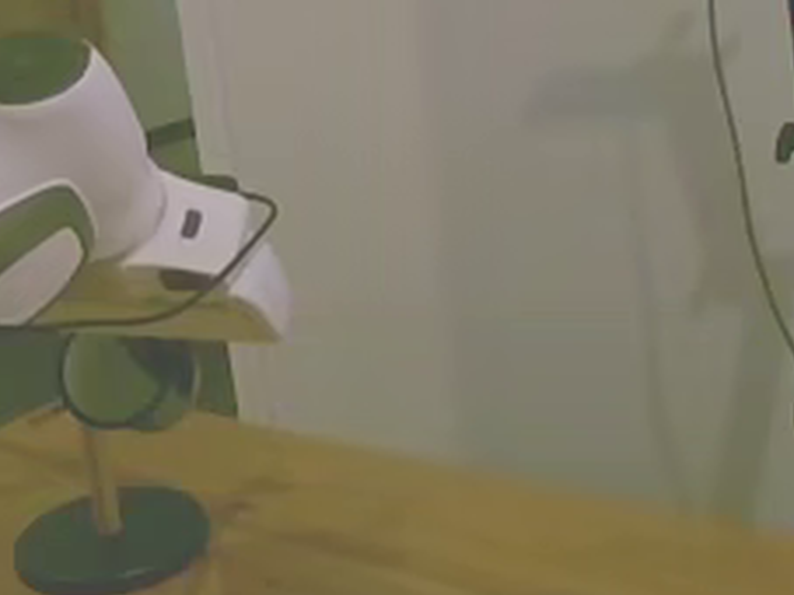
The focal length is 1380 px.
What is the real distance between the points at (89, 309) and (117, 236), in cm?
12.1
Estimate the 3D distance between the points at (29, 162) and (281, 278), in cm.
21.5
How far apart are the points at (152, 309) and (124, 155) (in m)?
0.155
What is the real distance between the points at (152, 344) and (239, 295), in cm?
12.7
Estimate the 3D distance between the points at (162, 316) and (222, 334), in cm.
4.1
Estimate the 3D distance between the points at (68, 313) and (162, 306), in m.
0.074
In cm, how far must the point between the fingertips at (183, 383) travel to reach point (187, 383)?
2.5
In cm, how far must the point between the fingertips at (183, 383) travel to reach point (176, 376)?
3.1
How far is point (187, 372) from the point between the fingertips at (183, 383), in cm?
3.9
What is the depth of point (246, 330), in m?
0.896
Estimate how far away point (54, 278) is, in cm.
75.9
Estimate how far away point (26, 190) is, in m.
0.739
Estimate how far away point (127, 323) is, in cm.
92.1
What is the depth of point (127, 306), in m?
0.903
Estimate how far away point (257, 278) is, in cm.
86.1
